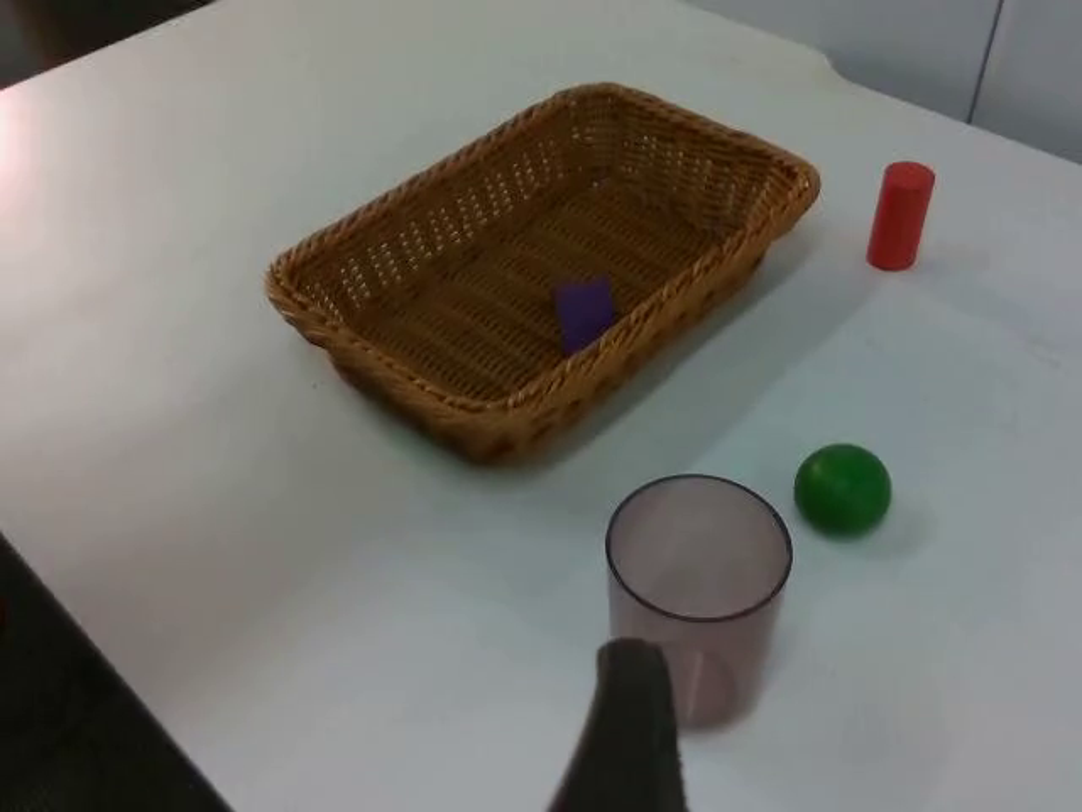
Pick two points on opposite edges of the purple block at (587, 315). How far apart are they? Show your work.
Physical size ≈ 3.3 cm
Edges: (557, 320), (614, 311)
Size in pixels = √((614 - 557)² + (320 - 311)²) = 58 px
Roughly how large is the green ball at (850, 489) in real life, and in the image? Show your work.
Physical size ≈ 4.3 cm
Edges: (795, 489), (890, 489)
Size in pixels = 890 - 795 = 95 px
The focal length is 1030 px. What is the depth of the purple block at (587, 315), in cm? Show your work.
Depth = focal length × physical size / size in pixels = 1030 × 3.3 / 58 = 58.6 cm
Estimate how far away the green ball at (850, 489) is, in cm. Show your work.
Depth = focal length × physical size / size in pixels = 1030 × 4.3 / 95 = 46.6 cm
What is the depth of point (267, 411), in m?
0.58
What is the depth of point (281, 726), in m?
0.44
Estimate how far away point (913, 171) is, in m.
0.62
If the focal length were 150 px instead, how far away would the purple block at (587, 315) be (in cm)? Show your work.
Depth = focal length × physical size / size in pixels = 150 × 3.3 / 58 = 8.5 cm
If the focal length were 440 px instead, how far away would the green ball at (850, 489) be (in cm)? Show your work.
Depth = focal length × physical size / size in pixels = 440 × 4.3 / 95 = 19.9 cm
